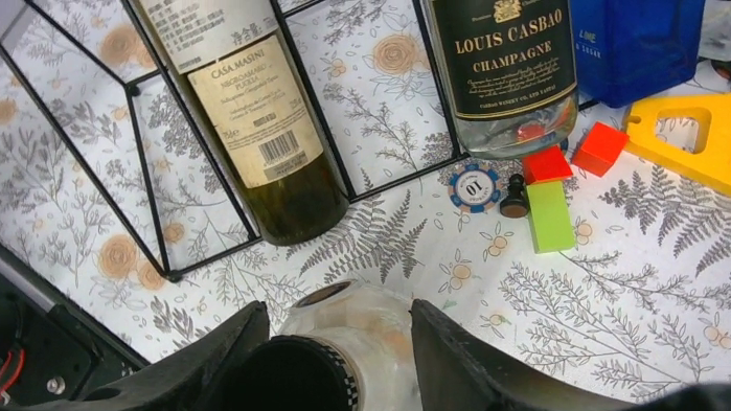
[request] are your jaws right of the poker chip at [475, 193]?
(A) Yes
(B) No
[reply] (B) No
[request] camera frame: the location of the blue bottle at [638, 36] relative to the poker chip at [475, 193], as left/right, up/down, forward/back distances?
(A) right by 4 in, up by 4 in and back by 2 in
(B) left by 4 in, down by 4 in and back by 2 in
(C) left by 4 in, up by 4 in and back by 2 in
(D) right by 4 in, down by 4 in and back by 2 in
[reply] (A) right by 4 in, up by 4 in and back by 2 in
